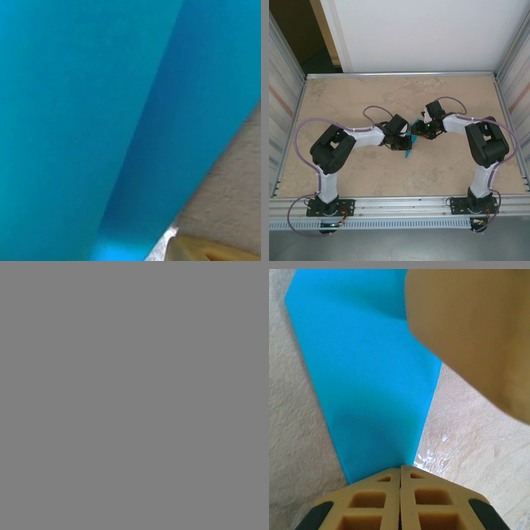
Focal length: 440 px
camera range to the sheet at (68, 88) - 7.4 cm
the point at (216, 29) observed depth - 7.3 cm
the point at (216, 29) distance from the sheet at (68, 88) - 2.6 cm
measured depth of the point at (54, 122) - 7.6 cm
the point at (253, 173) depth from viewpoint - 8.4 cm
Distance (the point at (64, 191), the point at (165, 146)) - 2.0 cm
